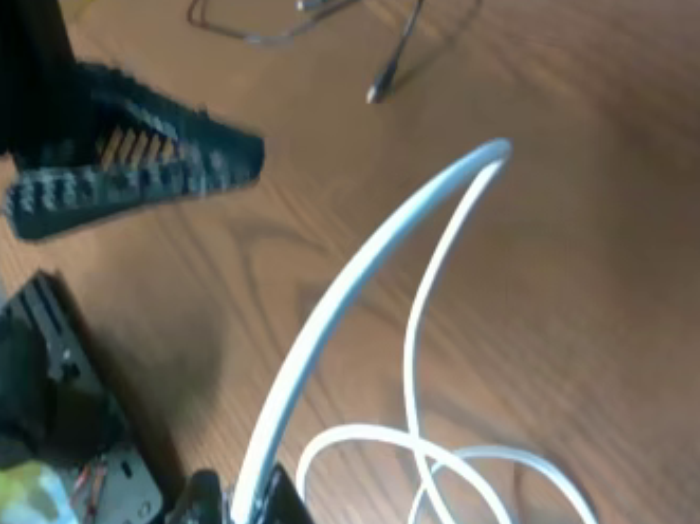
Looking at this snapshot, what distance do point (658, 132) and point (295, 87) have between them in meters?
0.296

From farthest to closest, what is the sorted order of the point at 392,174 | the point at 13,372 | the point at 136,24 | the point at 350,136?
the point at 136,24, the point at 350,136, the point at 392,174, the point at 13,372

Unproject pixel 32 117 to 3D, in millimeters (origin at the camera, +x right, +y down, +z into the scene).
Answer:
(-103, -48, 210)

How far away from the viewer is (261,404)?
1.615 ft

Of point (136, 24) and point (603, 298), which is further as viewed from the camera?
point (136, 24)

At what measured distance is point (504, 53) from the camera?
21.48 inches

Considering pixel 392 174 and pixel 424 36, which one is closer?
pixel 392 174

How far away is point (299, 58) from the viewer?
0.640 metres

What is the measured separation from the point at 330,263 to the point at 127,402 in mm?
204

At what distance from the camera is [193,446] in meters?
0.497

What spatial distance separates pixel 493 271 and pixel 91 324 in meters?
0.355

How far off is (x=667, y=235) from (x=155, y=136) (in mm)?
329

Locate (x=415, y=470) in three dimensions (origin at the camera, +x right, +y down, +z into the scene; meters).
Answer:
(0.038, 0.127, 0.430)

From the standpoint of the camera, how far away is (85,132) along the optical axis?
21.5 centimetres

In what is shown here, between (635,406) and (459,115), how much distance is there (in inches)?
9.56

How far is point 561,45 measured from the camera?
528mm

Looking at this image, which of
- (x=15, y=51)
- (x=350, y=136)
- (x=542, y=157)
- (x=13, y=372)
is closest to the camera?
(x=15, y=51)

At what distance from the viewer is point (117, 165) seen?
20.5 centimetres

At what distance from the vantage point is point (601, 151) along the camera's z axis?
47.8cm

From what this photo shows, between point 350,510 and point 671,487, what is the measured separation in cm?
17.4

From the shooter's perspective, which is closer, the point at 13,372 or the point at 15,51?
the point at 15,51

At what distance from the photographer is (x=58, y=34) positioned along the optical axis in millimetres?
206

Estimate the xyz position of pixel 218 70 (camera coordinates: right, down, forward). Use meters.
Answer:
(-0.133, -0.193, 0.684)
